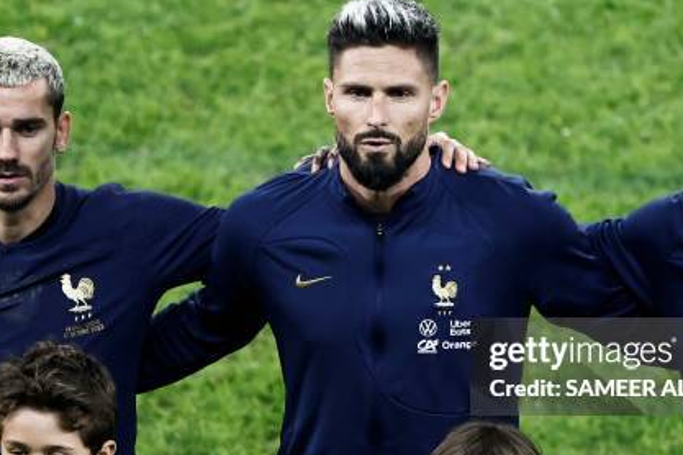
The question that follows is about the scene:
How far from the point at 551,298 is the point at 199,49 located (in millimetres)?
17043

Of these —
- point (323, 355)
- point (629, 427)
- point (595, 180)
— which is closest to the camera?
point (323, 355)

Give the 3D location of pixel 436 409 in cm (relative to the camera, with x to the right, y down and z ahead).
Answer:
(32, 61, 1381)

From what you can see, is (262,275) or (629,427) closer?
(262,275)

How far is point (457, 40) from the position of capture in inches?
1234

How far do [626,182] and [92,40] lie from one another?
517 cm

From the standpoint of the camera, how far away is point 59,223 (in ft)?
47.8

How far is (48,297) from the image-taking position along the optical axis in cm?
1437

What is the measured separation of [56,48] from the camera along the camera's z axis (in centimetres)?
3097

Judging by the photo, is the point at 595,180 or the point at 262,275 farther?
the point at 595,180

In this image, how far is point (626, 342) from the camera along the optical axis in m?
14.6

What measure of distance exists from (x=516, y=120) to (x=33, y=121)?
1536 centimetres

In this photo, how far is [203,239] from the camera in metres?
15.0

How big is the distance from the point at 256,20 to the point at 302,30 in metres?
0.38

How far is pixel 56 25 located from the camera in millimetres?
31329

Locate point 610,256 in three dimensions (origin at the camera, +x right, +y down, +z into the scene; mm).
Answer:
(944, 101, 14538)

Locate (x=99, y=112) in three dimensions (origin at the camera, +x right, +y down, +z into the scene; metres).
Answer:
(-1.73, -0.83, 29.60)

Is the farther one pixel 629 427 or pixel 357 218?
pixel 629 427

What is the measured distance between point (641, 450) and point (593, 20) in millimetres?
9183

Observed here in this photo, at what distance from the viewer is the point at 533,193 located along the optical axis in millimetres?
14253

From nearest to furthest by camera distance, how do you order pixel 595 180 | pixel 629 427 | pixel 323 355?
pixel 323 355, pixel 629 427, pixel 595 180

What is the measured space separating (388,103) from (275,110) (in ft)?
52.5

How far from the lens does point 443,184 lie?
1415cm
